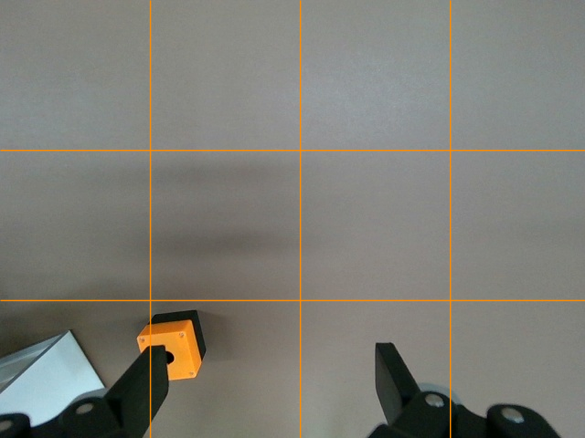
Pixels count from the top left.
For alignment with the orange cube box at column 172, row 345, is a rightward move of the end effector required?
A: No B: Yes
A: No
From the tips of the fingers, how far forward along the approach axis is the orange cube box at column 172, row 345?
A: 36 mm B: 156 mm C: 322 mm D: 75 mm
C: 322 mm
